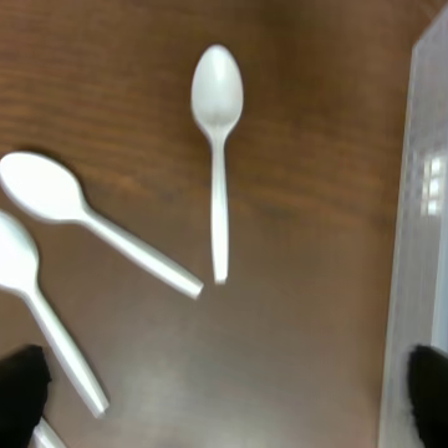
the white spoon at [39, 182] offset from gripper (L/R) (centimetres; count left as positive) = 13.2
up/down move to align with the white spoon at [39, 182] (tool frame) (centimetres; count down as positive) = 2.8
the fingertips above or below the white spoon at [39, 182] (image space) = below
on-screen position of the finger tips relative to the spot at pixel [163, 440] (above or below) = above
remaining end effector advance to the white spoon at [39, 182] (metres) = 0.202
